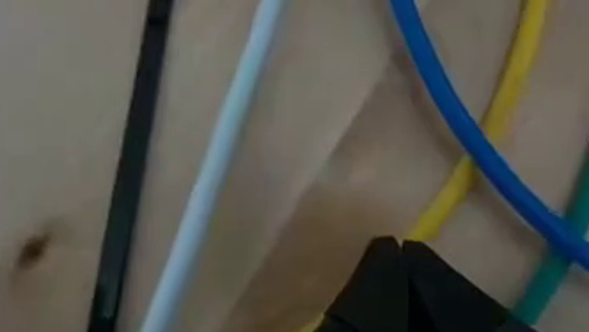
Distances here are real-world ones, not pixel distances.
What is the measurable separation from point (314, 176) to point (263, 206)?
0.011m

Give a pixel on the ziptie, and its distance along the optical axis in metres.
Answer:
(146,110), 0.110 metres

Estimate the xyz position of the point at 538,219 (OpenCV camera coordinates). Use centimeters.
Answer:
(4.4, 1.0, 10.1)

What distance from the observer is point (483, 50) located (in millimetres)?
111

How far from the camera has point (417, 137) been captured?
0.354 ft

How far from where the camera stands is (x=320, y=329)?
0.071 m

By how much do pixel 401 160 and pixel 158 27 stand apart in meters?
0.053

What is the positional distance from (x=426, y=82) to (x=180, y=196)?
0.050 meters

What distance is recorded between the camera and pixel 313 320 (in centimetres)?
10.3

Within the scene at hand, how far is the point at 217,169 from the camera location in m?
0.107

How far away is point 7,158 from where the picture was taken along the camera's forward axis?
0.358ft

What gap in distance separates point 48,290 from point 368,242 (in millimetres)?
57

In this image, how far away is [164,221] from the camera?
10.7 cm

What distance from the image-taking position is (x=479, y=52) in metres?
0.111

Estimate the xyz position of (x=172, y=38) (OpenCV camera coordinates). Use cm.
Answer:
(-2.3, -2.4, 11.2)
